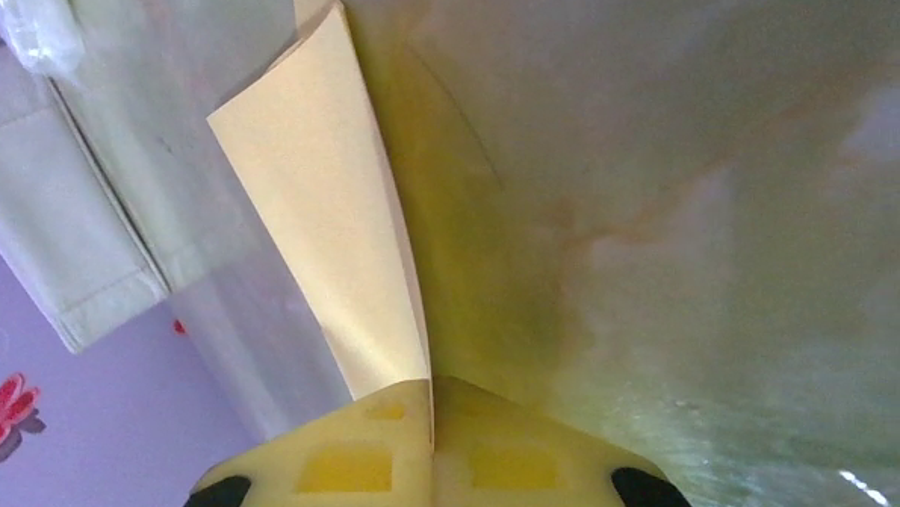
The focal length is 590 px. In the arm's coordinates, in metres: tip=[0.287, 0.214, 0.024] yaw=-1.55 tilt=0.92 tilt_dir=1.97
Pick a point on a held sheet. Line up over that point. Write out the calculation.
Held sheet: at (333, 224)
Spot straight below the gripper: (487, 363)
Gap right in the image ~ -0.040 m
Gap up in the image ~ 0.004 m
Image right, in the arm's axes = (cos(yaw), sin(yaw)) = (cos(-1.55), sin(-1.55)) = (0.021, -1.000)
Image up, in the arm's axes = (-sin(yaw), cos(yaw)) = (1.000, 0.021)
Move = gap right * image right + gap up * image up = -0.040 * (0.021, -1.000) + 0.004 * (1.000, 0.021) = (0.003, 0.040) m
Goal = tip + move = (0.287, 0.214) + (0.003, 0.040) = (0.290, 0.254) m
Length of the move = sqrt(0.003**2 + 0.040**2) = 0.040 m
Lined up to begin with (within 0.02 m)? 0.040 >= 0.02, so no
